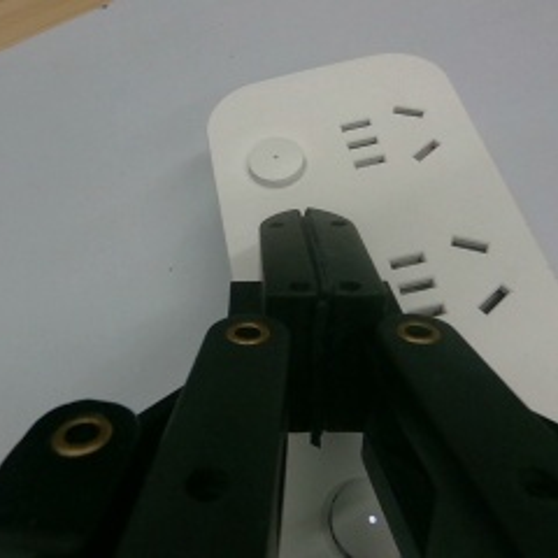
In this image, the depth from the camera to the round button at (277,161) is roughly 12.6 cm.
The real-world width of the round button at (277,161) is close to 1.4 cm.
